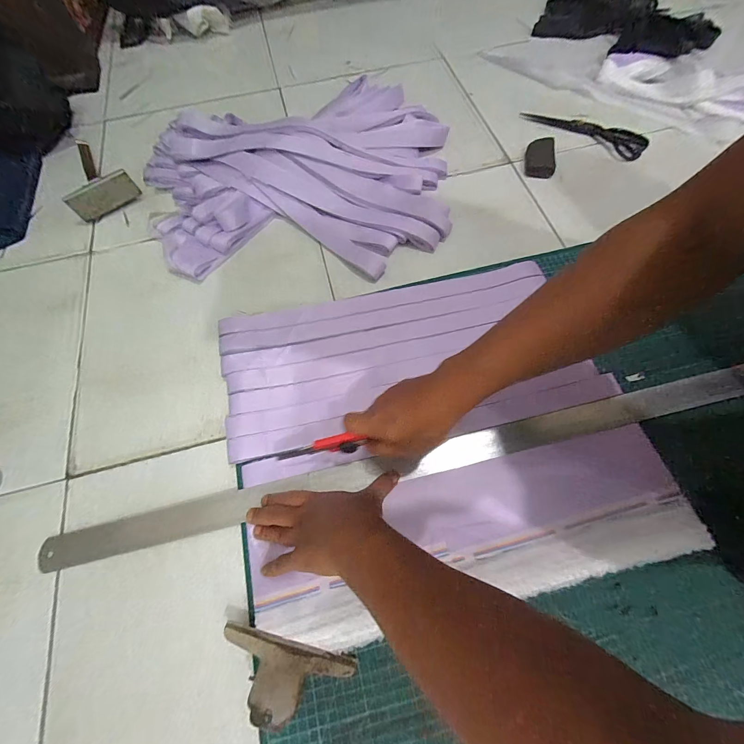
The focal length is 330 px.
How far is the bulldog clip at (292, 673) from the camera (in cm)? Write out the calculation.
Opposite edges: (225, 625), (356, 671)
True size ≈ 14.0 cm
Size in pixels = √((356 − 225)² + (671 − 625)²) = 139 px
Depth = focal length × true size ÷ size in pixels = 330 × 14.0 ÷ 139 = 33.2 cm
